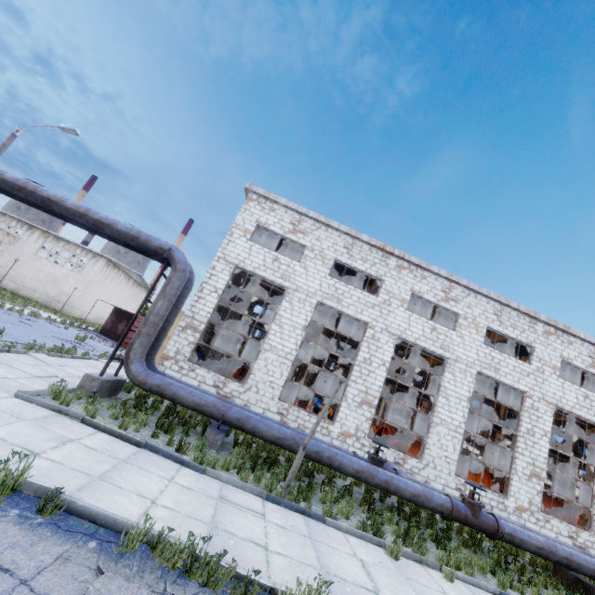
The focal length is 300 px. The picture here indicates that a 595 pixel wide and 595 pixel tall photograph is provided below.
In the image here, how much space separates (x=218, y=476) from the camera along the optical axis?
6.81 m

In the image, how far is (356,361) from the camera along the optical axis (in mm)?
14641

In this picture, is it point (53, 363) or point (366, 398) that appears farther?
point (366, 398)

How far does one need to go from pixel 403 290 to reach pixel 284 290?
6403 mm

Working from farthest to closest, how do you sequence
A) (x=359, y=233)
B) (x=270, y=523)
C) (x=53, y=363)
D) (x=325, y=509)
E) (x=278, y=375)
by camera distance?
(x=359, y=233) → (x=278, y=375) → (x=53, y=363) → (x=325, y=509) → (x=270, y=523)

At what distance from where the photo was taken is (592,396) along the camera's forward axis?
626 inches

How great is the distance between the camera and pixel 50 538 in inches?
129

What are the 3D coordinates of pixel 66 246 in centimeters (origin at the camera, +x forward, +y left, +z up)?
(3469, 2694, 591)

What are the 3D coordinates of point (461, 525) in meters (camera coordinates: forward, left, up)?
(11.84, -6.53, -9.09)

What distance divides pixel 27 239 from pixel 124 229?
35.3m

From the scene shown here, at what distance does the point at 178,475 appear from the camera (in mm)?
6160

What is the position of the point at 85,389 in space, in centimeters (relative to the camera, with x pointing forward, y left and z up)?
(868, 620, -267)

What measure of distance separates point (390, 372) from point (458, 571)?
2564 centimetres

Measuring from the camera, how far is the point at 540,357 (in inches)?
631

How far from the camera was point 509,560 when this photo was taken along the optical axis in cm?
1070

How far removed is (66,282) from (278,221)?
31.0m

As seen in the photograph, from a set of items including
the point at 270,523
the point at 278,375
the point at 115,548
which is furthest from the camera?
the point at 278,375

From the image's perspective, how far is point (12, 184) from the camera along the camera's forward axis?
9945mm

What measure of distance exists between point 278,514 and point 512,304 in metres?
16.3

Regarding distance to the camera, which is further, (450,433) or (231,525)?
(450,433)

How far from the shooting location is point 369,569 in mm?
5609

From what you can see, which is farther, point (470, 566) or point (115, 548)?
point (470, 566)

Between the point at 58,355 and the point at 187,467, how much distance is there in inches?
364
